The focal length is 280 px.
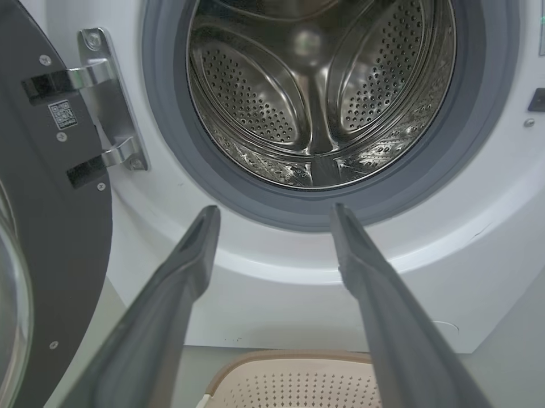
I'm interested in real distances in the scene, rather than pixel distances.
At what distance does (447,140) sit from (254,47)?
1.461 ft

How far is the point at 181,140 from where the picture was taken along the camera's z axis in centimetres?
30.0

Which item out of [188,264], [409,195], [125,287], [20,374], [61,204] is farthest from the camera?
[125,287]

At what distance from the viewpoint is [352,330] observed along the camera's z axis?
0.462 m

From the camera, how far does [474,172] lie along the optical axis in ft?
0.963

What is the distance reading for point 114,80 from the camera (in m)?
0.262

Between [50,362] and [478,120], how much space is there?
1.528 ft

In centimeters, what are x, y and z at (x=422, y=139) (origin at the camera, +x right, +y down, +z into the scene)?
(18.7, -8.1, 34.0)

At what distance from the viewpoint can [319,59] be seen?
0.582 metres

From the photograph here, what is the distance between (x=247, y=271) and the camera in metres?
0.395

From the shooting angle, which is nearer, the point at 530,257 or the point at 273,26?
the point at 530,257

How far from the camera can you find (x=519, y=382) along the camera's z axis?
46.7 cm

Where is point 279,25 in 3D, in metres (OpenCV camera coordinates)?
(0.012, -0.356, 0.543)

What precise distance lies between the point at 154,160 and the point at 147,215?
7.3 cm

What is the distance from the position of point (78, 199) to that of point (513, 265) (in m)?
0.501

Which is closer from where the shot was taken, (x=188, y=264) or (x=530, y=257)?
(x=188, y=264)

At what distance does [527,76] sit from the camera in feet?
0.757

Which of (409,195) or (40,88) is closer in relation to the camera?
(40,88)

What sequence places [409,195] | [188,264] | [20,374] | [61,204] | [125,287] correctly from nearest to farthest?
[188,264], [20,374], [61,204], [409,195], [125,287]

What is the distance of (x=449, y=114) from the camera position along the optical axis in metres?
0.295

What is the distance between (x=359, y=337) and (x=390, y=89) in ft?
1.735

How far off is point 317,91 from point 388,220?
0.392 m

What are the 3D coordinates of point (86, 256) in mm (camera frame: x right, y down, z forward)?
(-179, 51, 273)
